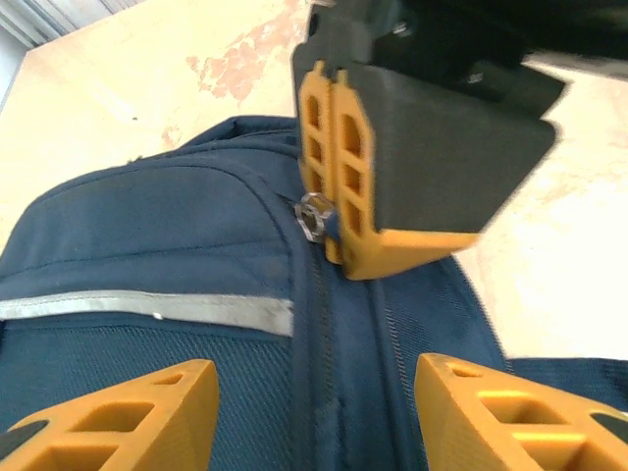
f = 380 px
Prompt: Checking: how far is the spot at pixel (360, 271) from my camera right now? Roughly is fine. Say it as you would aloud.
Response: twelve centimetres

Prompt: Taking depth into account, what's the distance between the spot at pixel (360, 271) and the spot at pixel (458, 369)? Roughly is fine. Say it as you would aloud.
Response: four centimetres

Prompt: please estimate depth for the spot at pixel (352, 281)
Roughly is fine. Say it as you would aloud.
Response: thirteen centimetres

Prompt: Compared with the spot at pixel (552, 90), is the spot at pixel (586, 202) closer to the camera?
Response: no

